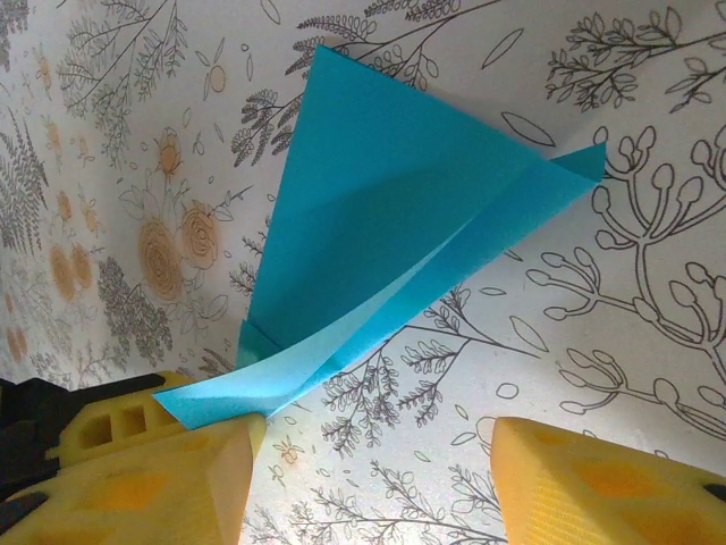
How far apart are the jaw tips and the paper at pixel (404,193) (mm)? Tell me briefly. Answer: The distance from the fingertips to the paper at pixel (404,193) is 62 millimetres.
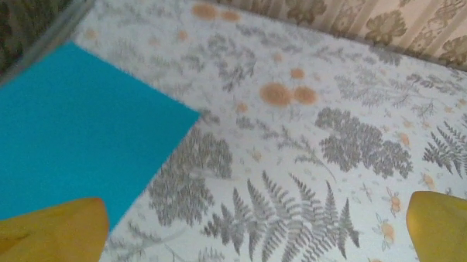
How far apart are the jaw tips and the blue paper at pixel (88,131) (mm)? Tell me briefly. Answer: The distance from the fingertips to the blue paper at pixel (88,131) is 277 millimetres.
